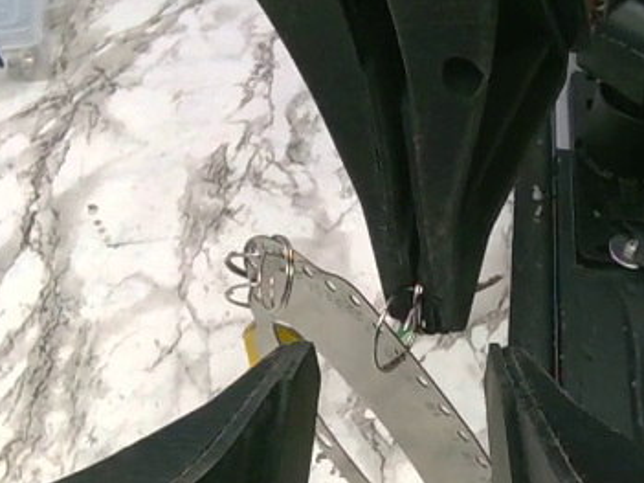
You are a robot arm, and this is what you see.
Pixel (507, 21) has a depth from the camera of 153 millimeters.
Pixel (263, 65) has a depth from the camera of 591 millimeters.
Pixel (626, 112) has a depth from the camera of 440 millimeters.
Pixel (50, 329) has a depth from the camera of 433 millimeters.
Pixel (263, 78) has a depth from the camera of 580 millimeters.
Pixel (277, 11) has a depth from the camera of 140 millimeters.
